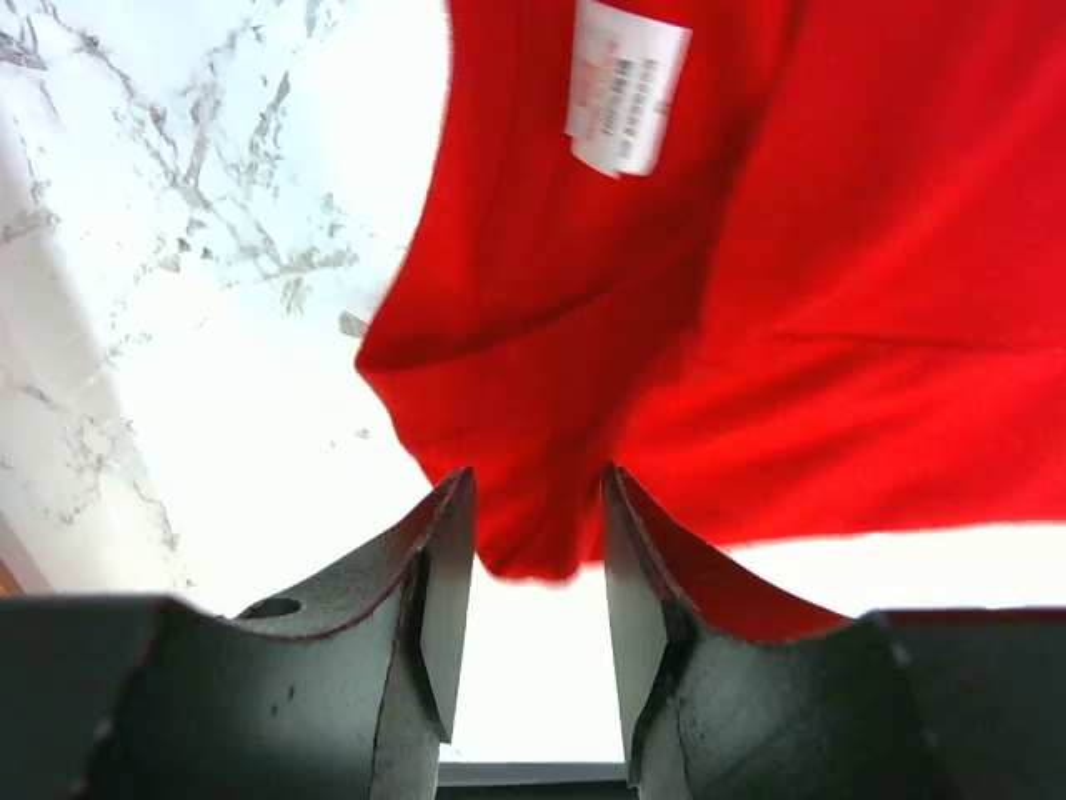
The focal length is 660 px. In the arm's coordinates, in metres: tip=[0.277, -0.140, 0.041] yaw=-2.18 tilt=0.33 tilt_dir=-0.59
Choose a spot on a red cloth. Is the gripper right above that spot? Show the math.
Red cloth: pixel (801, 324)
Where the gripper would land: (537, 418)
Error right in the picture ≈ 0.063 m
Error up in the picture ≈ 0.028 m
Picture right, in the arm's axes = (cos(yaw), sin(yaw)) = (cos(-2.18), sin(-2.18)) = (-0.572, -0.820)
Picture up, in the arm's axes = (-sin(yaw), cos(yaw)) = (0.820, -0.572)
Move = error right × picture right + error up × picture up = 0.063 × (-0.572, -0.820) + 0.028 × (0.820, -0.572) = (-0.013, -0.068) m
New position = tip + move = (0.277, -0.140) + (-0.013, -0.068) = (0.264, -0.208) m
Distance to move = √((-0.013)² + (-0.068)²) = 0.069 m
Lined up (within 0.02 m)? 0.069 ≥ 0.02, so no
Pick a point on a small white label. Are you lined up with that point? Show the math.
Small white label: pixel (627, 54)
Where the gripper would land: (537, 418)
Error right in the picture ≈ 0.018 m
Error up in the picture ≈ 0.086 m
Picture right, in the arm's axes = (cos(yaw), sin(yaw)) = (cos(-2.18), sin(-2.18)) = (-0.572, -0.820)
Picture up, in the arm's axes = (-sin(yaw), cos(yaw)) = (0.820, -0.572)
Move = error right × picture right + error up × picture up = 0.018 × (-0.572, -0.820) + 0.086 × (0.820, -0.572) = (0.060, -0.064) m
New position = tip + move = (0.277, -0.140) + (0.060, -0.064) = (0.337, -0.204) m
Distance to move = √(0.060² + (-0.064)²) = 0.088 m
Lined up (within 0.02 m)? 0.088 ≥ 0.02, so no
